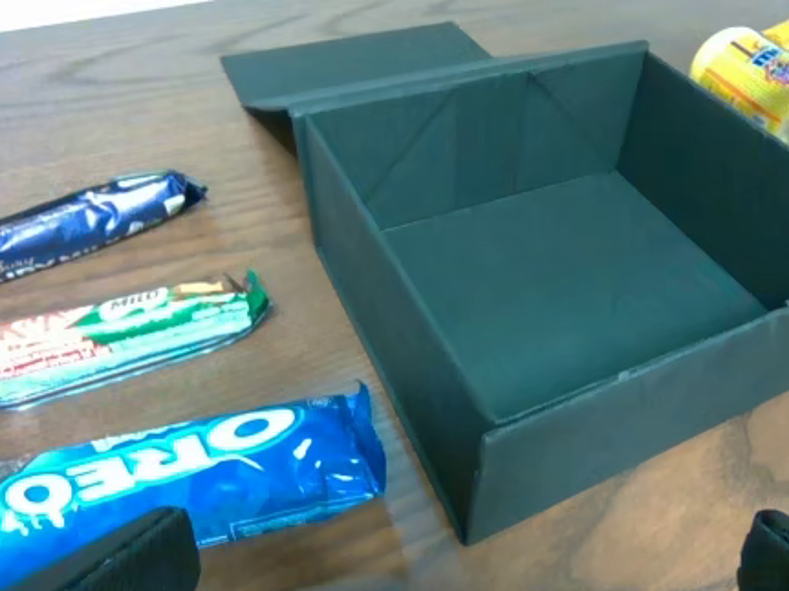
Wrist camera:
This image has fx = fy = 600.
To close the gap between the Oreo packet near (270, 467) and the green packet near (50, 355) by moving only the Oreo packet near (270, 467), which way should the arm slide it in the image, left or right?

left

A robot must reject the incorrect claim about distance to the camera. Which does it reject: the dark-blue glossy plastic snack packet near (63, 229) is nearer or the Oreo packet near (270, 467) is nearer?

the dark-blue glossy plastic snack packet is nearer

If this photo were rotated 180 degrees, would the green packet near (50, 355) end up right of centre?

yes

If the photo were flipped horizontally, which side would the dark-blue glossy plastic snack packet near (63, 229) be on, left or right?

right

To stretch a string straight from the camera to one object, which needs the longer string, the dark-blue glossy plastic snack packet near (63, 229) or the Oreo packet near (270, 467)?

the dark-blue glossy plastic snack packet

Would it be false to say the dark-blue glossy plastic snack packet near (63, 229) is to the right of the Oreo packet near (270, 467) from the camera's view?

yes

